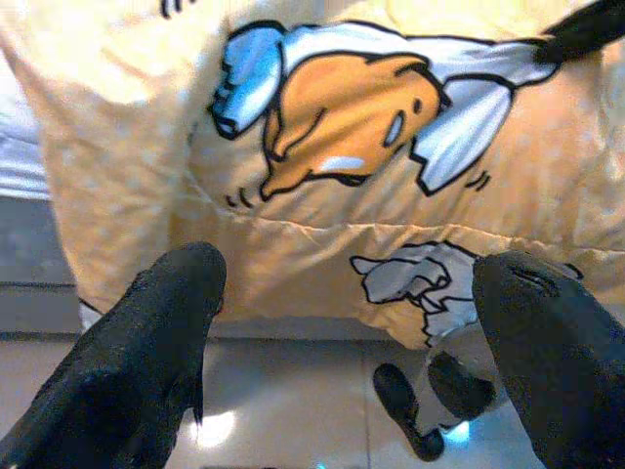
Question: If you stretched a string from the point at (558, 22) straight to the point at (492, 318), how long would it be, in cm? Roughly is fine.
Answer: Approximately 35 centimetres.

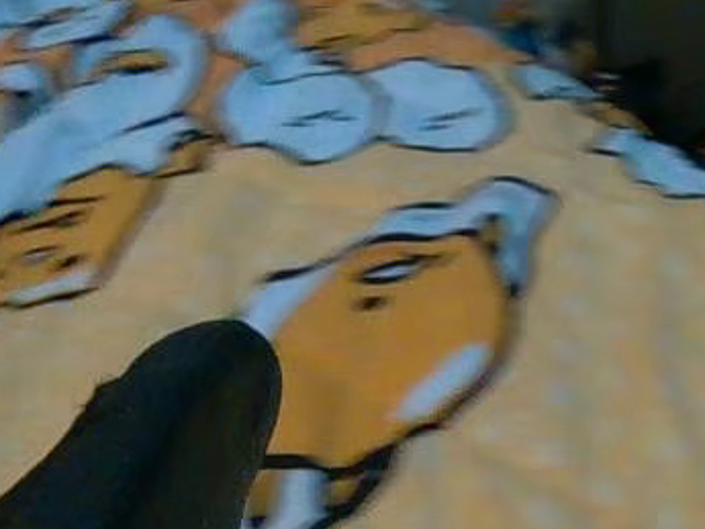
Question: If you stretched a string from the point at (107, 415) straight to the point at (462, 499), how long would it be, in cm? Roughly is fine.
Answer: Approximately 19 centimetres.

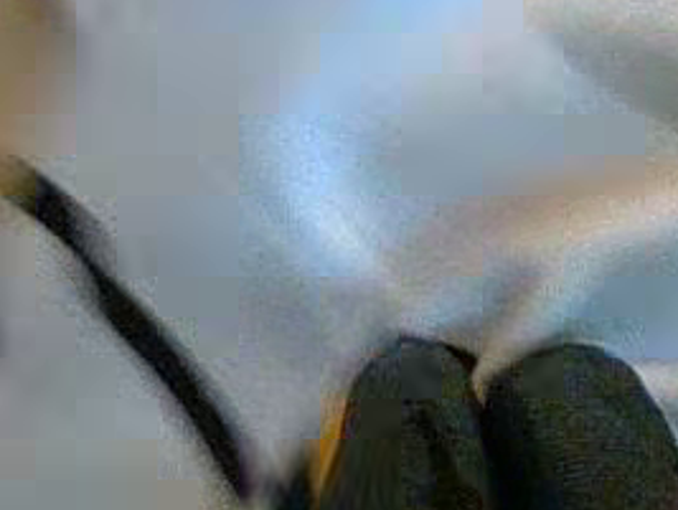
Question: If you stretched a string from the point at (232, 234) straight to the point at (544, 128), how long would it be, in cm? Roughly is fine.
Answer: Approximately 4 centimetres.

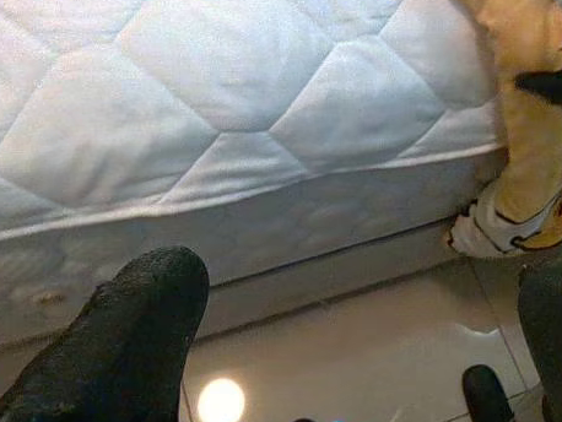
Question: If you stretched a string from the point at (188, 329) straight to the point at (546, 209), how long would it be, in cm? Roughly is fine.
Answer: Approximately 49 centimetres.

